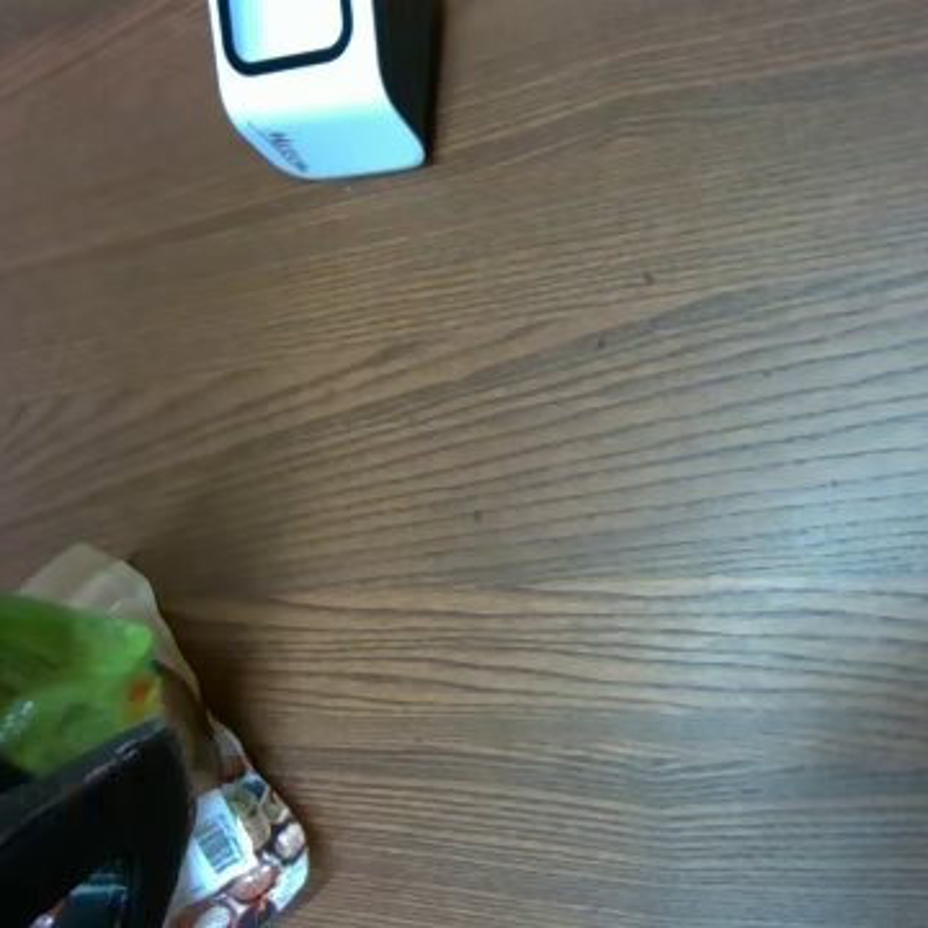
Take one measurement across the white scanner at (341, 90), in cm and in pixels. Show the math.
True size: about 10.0 cm
Opposite edges: (220, 90), (434, 90)
Apparent size = 434 - 220 = 214 px
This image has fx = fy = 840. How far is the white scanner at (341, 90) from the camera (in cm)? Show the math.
Depth = focal length * true size / apparent size = 840 * 10.0 / 214 = 39.3 cm
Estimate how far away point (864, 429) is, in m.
0.332
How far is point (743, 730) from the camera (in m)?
0.332
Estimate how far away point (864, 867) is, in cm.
31.1
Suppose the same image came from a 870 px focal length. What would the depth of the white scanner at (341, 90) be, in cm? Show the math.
Depth = focal length * true size / apparent size = 870 * 10.0 / 214 = 40.7 cm
